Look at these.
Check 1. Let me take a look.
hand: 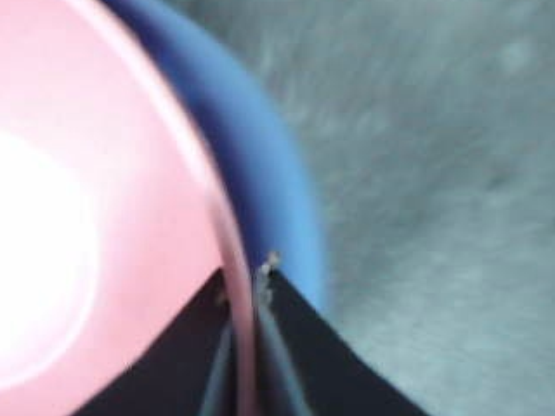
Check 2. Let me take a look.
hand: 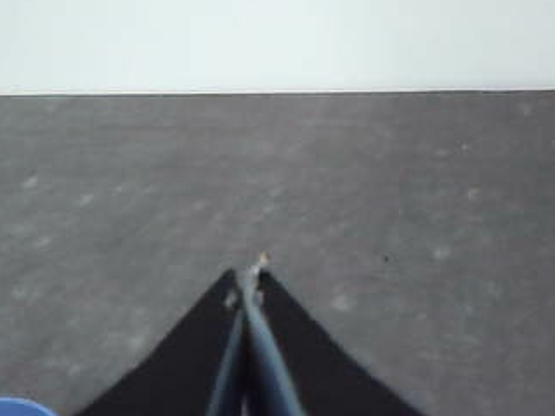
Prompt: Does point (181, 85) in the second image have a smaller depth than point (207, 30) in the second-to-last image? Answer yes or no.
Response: no

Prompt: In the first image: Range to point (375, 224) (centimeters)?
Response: 25.9 cm

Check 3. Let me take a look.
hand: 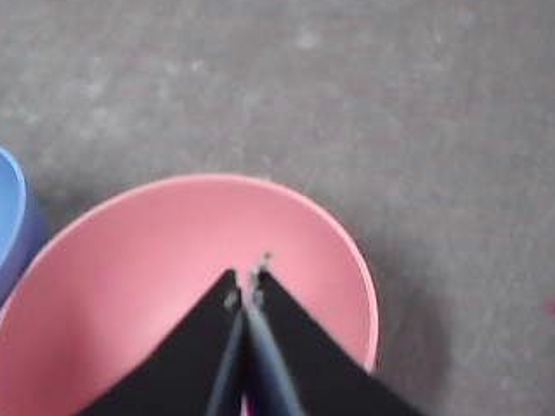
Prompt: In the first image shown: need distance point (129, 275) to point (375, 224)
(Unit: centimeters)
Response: 11.2 cm

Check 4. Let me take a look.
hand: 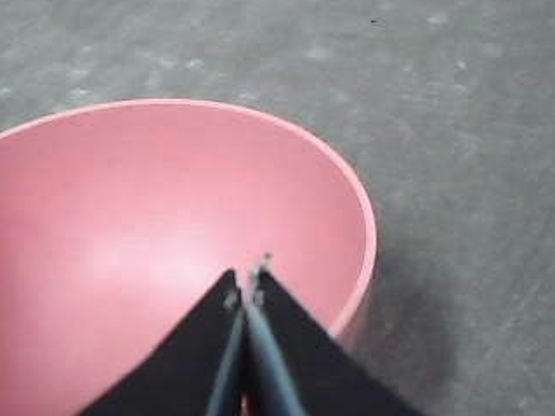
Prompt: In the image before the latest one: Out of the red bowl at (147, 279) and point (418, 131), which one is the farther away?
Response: point (418, 131)

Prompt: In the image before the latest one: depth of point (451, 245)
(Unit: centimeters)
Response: 39.2 cm

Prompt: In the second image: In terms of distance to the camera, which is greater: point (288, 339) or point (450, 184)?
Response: point (450, 184)

